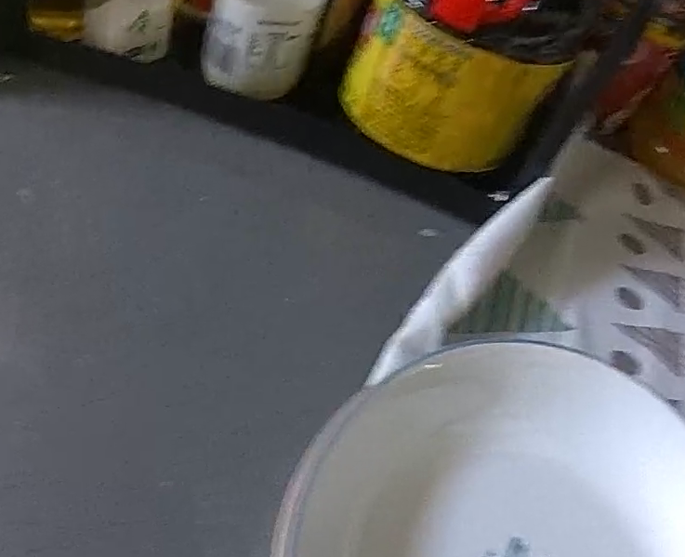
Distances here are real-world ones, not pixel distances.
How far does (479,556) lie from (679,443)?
101 mm

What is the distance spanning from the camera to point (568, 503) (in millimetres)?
267

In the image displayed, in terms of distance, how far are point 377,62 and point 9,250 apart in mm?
187

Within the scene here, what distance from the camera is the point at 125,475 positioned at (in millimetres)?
245

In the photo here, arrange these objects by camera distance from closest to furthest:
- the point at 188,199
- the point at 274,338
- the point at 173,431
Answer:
the point at 173,431 → the point at 274,338 → the point at 188,199

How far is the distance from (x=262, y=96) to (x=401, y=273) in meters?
0.12

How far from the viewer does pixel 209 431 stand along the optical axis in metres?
0.26

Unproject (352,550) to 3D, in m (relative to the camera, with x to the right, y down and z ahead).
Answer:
(0.003, 0.094, 0.229)

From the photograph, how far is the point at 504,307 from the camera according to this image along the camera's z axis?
33.1cm

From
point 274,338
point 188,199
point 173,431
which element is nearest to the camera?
point 173,431

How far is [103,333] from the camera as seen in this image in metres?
0.28

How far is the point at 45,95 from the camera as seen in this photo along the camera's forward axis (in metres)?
0.34

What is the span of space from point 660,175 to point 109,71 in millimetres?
345

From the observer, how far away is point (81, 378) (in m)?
0.26

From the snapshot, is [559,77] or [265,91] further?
[265,91]

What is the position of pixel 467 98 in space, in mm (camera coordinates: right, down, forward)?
(54, -83, 306)

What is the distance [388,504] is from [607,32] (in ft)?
0.74

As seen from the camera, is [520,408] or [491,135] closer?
[520,408]

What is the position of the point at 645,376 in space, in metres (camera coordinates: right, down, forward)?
(0.155, 0.046, 0.331)

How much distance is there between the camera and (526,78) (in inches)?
11.68

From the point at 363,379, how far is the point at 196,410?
0.237 ft

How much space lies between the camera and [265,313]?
30.0 cm
